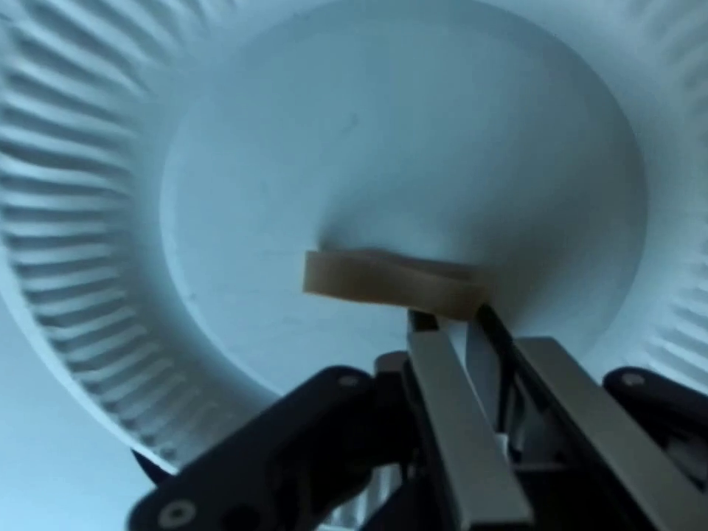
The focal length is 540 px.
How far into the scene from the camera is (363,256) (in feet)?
0.495

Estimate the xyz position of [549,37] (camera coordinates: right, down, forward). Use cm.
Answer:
(4.4, -5.1, 12.1)

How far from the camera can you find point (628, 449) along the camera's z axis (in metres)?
0.090

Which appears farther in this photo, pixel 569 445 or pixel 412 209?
pixel 412 209

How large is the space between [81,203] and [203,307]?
0.150ft

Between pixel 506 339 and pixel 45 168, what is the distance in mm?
125

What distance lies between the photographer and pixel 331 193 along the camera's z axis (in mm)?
144

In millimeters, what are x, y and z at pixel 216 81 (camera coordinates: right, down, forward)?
(-33, -44, 130)

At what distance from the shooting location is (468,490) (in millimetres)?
76

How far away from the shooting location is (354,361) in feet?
0.573

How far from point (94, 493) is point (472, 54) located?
8.66 inches

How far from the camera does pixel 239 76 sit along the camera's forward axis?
0.424 ft

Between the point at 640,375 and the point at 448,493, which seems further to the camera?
the point at 640,375

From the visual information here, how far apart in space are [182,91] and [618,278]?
0.418ft

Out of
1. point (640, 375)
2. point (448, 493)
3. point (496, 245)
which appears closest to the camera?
point (448, 493)

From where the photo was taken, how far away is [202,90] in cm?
13.1

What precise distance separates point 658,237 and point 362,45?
0.309 feet

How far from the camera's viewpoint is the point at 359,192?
144 millimetres

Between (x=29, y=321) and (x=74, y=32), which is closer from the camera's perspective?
(x=74, y=32)

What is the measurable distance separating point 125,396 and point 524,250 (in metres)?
0.129

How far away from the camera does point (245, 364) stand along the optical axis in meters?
0.178

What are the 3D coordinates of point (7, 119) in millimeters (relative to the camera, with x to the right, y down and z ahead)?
(-80, -33, 125)

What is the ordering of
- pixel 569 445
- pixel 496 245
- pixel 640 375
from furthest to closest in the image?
pixel 496 245, pixel 640 375, pixel 569 445
